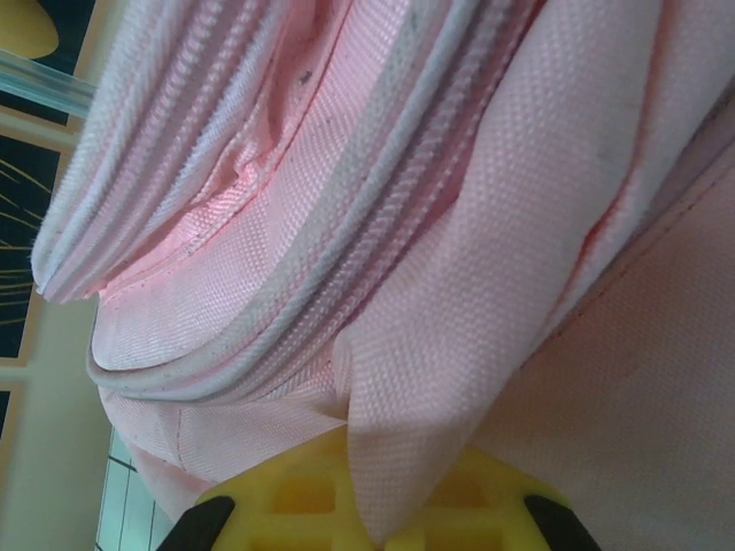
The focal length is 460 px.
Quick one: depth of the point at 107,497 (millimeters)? 542
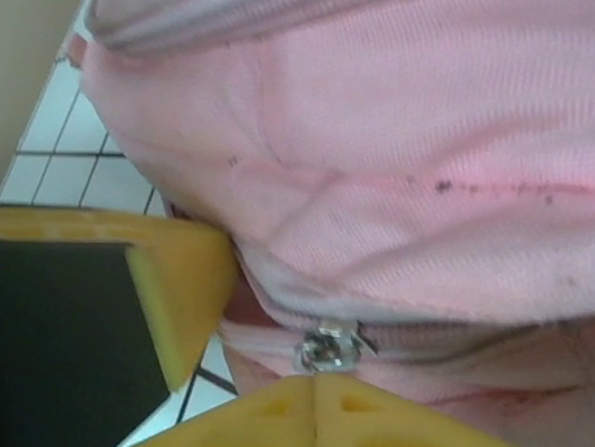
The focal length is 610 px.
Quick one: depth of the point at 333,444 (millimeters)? 70
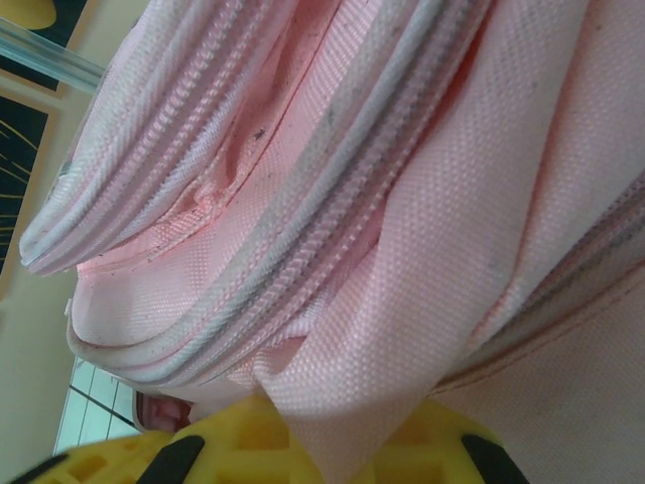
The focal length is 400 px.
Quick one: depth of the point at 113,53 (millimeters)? 668
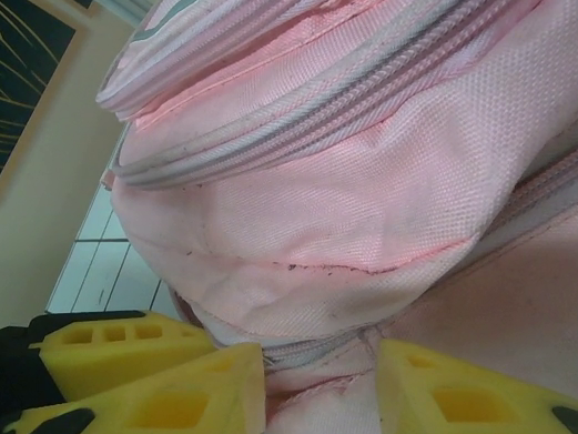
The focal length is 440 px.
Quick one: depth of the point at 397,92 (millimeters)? 87
